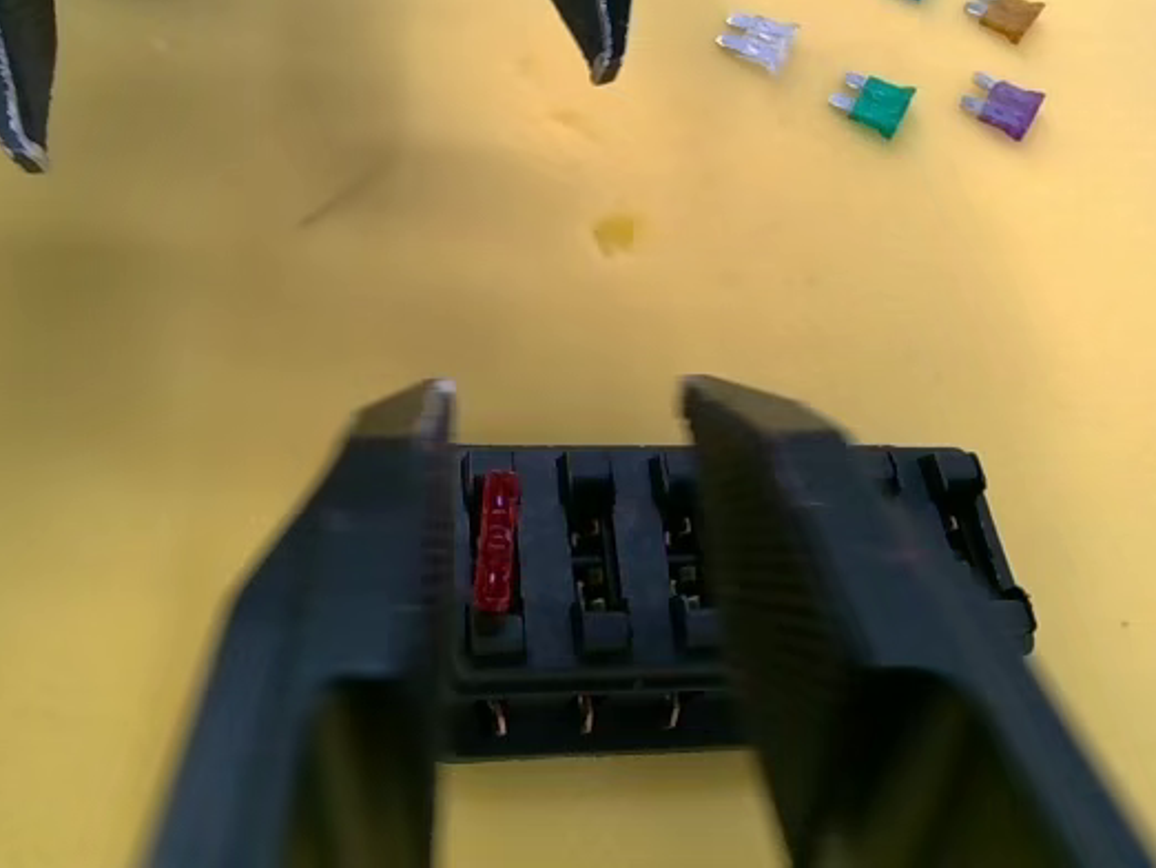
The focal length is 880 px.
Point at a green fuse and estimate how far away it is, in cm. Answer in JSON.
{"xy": [878, 105], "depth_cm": 21.4}
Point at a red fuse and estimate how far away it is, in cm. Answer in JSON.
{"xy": [499, 490], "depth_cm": 13.1}
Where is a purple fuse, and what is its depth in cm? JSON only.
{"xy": [1010, 109], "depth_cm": 21.9}
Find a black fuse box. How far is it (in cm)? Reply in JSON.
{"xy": [607, 658], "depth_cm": 12.0}
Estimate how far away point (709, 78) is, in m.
0.215
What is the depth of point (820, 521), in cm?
6.9
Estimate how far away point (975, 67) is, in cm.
23.0
